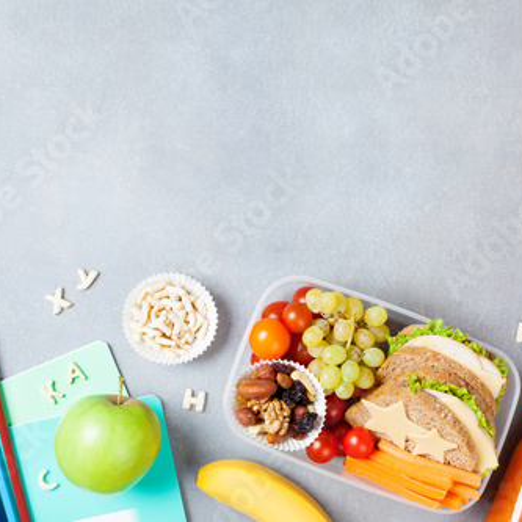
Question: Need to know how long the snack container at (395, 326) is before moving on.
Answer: It's about 20.6 centimetres long.

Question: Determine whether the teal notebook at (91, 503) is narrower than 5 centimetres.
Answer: no

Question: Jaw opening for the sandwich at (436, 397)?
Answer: Roughly 9.8 centimetres.

